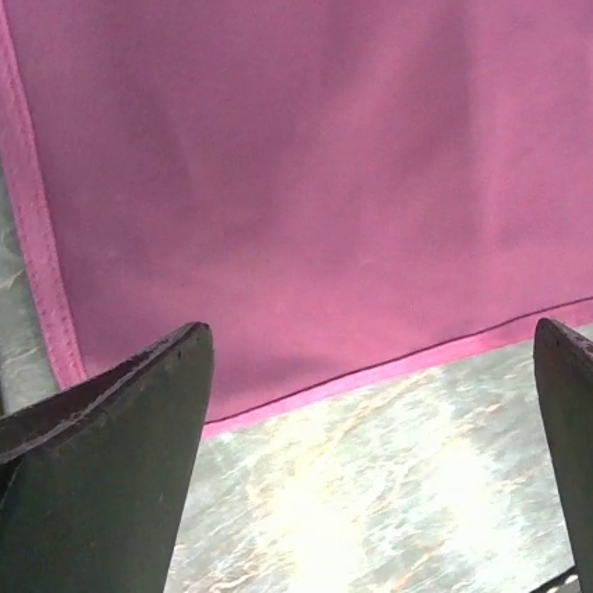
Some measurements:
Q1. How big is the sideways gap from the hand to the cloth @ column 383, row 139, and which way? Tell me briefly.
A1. Approximately 4 mm right.

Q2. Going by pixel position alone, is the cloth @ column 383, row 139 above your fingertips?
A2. Yes.

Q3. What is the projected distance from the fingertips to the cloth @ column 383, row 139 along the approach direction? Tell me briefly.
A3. About 70 mm along the axis.

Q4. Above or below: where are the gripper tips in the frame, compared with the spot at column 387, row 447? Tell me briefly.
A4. The gripper tips appear above the spot at column 387, row 447 in the frame.

